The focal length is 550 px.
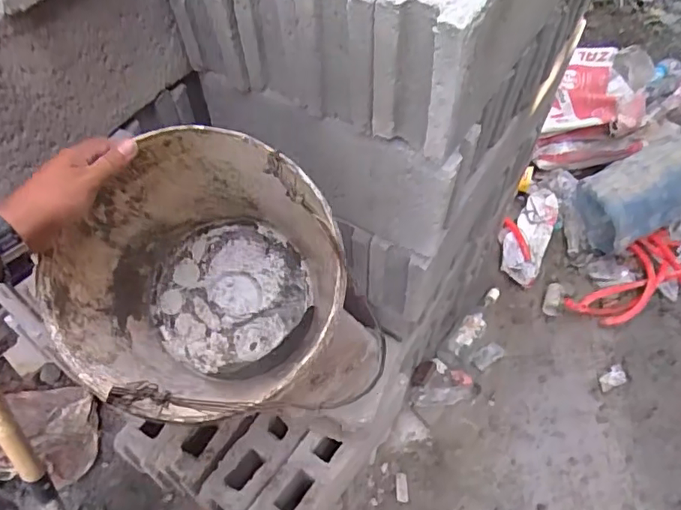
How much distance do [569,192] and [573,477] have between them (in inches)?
34.97

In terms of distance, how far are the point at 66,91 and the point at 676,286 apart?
63.48 inches

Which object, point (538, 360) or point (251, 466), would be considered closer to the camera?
point (251, 466)

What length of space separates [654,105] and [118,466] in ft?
6.556

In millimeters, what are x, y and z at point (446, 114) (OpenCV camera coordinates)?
(116, -154, 604)

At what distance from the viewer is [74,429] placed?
1.378m

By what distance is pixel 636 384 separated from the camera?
59.15 inches

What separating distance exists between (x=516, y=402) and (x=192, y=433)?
0.880 metres

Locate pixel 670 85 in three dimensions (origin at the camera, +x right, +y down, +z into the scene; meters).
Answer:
(1.143, -0.588, 1.907)

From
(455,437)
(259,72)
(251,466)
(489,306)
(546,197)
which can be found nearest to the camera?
(259,72)

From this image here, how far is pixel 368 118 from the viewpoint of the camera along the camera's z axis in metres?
0.660

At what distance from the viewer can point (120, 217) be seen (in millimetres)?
669

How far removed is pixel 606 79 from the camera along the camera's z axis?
6.022ft

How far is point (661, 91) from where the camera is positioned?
1.902 metres

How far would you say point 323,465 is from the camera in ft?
3.349

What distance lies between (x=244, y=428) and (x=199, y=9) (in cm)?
73.8

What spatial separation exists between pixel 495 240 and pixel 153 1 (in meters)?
1.232

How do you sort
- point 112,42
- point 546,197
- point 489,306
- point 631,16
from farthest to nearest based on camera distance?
point 631,16, point 546,197, point 489,306, point 112,42

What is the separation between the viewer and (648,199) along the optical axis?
1495mm

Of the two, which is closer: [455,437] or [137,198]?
[137,198]

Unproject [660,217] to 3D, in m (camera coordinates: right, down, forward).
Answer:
(0.906, -0.107, 1.560)

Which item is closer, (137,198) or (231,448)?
(137,198)

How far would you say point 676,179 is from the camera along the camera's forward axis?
146.0 cm
